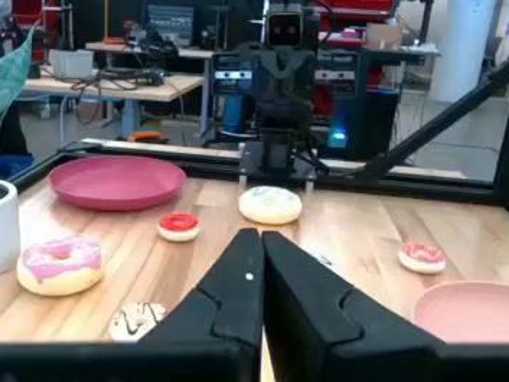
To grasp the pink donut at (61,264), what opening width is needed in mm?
78
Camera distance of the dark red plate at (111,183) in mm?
701
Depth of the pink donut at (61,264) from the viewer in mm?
435
